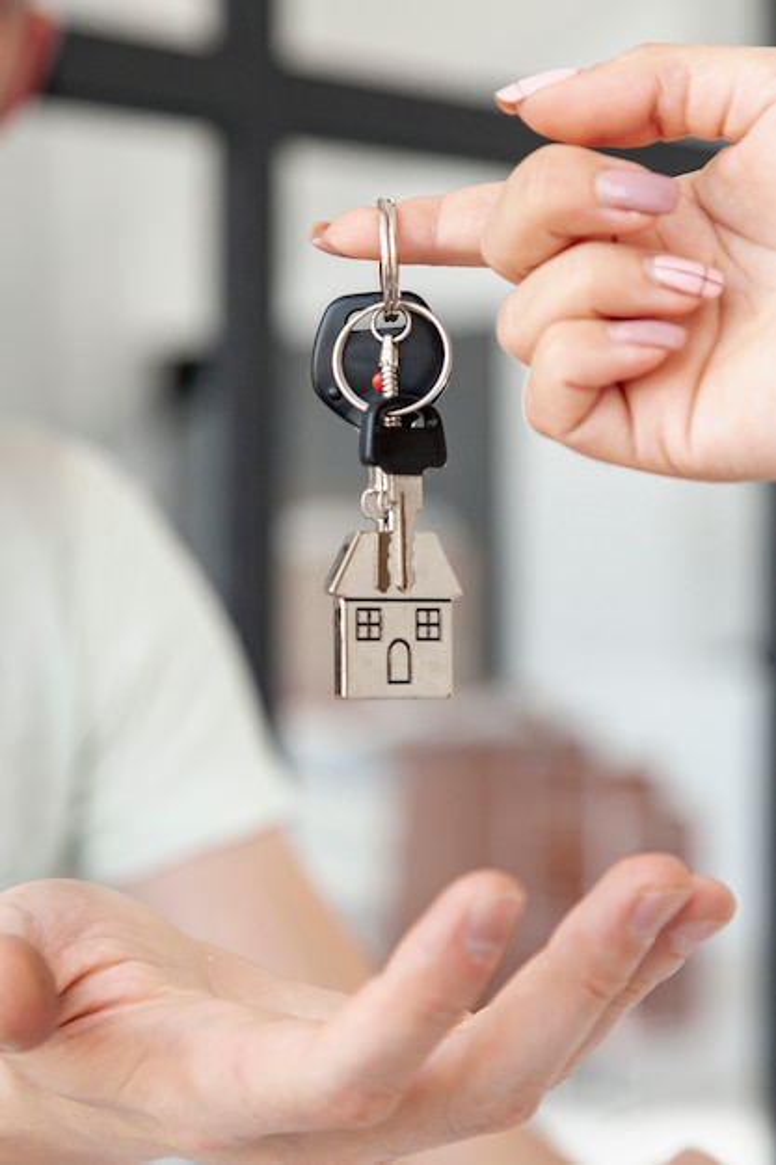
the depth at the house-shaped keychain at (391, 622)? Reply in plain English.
The house-shaped keychain at (391, 622) appears at a camera distance of 48.6 cm.
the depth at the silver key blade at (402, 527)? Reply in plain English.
The silver key blade at (402, 527) appears at a camera distance of 49.2 cm.
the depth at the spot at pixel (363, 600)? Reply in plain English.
The spot at pixel (363, 600) appears at a camera distance of 48.8 cm.
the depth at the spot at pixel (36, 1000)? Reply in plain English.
The spot at pixel (36, 1000) appears at a camera distance of 40.8 cm.
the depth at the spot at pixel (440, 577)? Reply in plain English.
The spot at pixel (440, 577) appears at a camera distance of 49.1 cm.
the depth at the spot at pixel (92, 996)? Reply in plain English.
The spot at pixel (92, 996) appears at a camera distance of 43.9 cm.
